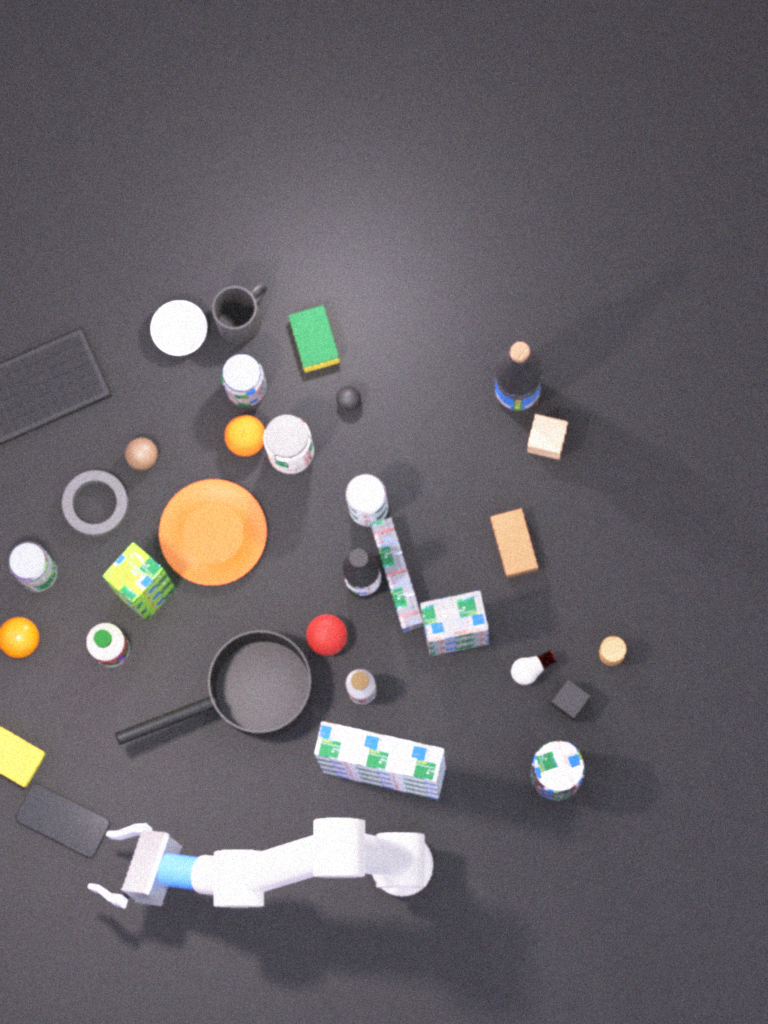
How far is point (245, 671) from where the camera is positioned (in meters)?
4.821

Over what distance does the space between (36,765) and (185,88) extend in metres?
1.212

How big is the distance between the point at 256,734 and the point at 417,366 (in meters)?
0.695

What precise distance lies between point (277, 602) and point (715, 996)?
97.7 centimetres

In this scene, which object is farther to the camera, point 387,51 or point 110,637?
point 387,51

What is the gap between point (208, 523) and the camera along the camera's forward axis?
487.1 centimetres

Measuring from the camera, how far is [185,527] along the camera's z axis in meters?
4.871

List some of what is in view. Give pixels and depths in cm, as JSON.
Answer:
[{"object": "can", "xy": [32, 566], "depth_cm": 474.6}, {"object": "cube", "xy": [570, 700], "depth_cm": 475.2}]

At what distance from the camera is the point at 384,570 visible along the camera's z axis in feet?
15.878

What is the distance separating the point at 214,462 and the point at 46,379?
0.323 m

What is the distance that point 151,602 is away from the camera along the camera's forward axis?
4767mm

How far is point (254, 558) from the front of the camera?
4847 millimetres

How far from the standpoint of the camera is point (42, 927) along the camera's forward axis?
475.3cm

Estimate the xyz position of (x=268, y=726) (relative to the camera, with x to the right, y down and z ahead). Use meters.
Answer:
(-0.193, 0.359, 4.802)

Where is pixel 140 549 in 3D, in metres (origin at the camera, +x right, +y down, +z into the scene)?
(-0.396, 0.061, 4.664)

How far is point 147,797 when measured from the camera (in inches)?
188.55
